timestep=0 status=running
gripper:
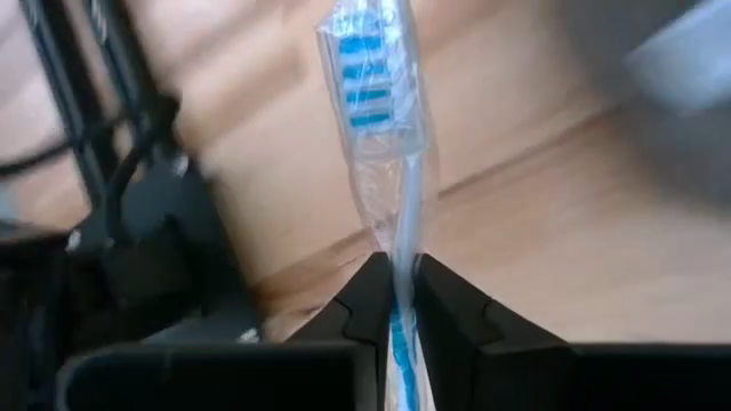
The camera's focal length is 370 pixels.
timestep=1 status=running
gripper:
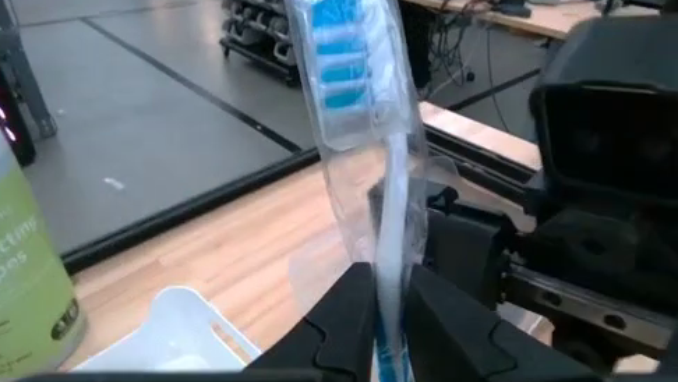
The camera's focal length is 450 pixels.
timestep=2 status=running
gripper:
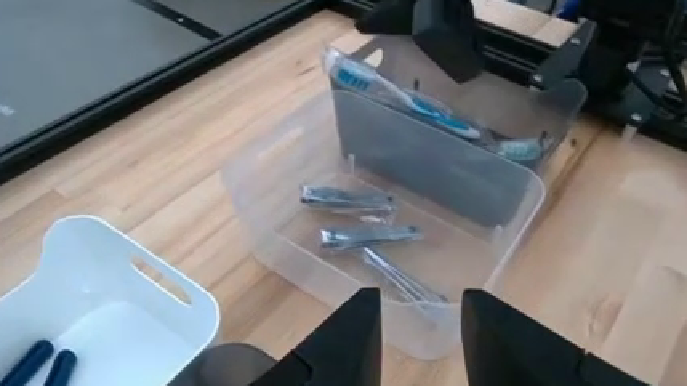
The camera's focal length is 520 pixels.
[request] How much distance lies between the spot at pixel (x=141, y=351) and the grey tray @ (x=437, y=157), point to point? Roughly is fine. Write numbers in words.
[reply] two hundred fifty-eight millimetres
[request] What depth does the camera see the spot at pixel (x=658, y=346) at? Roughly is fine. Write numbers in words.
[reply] three hundred fifty millimetres
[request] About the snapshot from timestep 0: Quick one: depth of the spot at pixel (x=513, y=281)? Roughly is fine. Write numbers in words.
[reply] one hundred seventy-six millimetres
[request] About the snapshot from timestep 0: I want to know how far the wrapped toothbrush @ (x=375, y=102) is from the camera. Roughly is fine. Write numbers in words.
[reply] one hundred eight millimetres
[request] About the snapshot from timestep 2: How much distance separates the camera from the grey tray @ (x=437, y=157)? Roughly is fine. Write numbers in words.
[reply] four hundred fifteen millimetres
